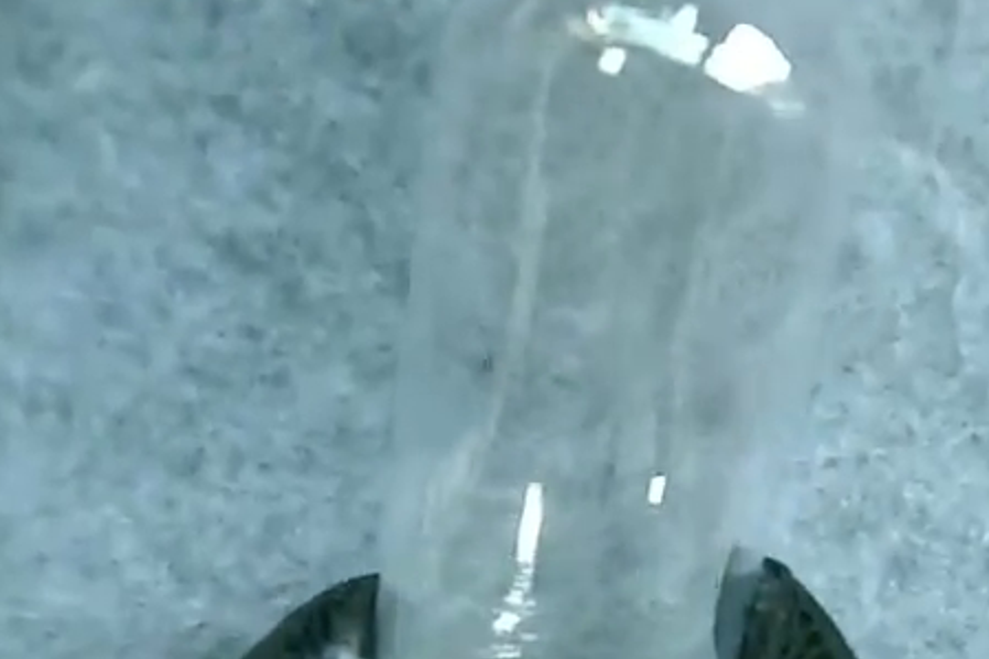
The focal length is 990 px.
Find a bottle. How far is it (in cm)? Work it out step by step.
Location: (631, 175)
Opposite edges: (402, 359), (769, 399)
Size in the image = √((769 − 402)² + (399 − 359)²) = 369 px
True size ≈ 4.7 cm
Depth = focal length × true size ÷ size in the image = 990 × 4.7 ÷ 369 = 12.6 cm
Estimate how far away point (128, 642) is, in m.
0.131
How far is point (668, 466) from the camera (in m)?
0.128
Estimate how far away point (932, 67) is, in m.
0.117
